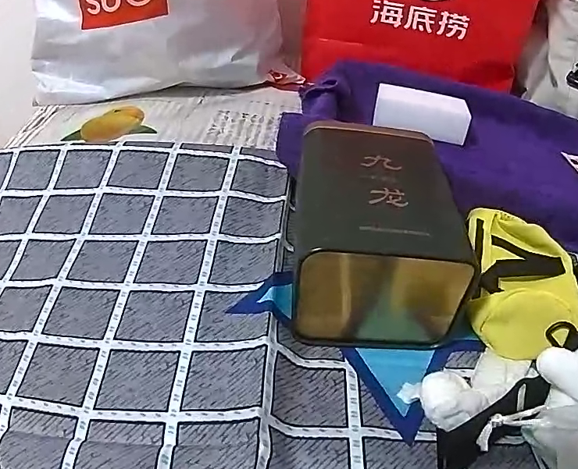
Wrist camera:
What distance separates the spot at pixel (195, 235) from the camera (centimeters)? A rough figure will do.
28 cm
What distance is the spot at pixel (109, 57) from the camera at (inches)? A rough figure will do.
16 in
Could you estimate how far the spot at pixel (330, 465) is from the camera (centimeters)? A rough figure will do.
18 cm
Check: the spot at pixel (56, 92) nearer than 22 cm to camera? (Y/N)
N
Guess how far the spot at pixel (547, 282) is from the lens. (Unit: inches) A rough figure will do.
10 in
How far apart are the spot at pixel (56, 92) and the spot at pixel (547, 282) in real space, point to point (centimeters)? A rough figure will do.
48 cm
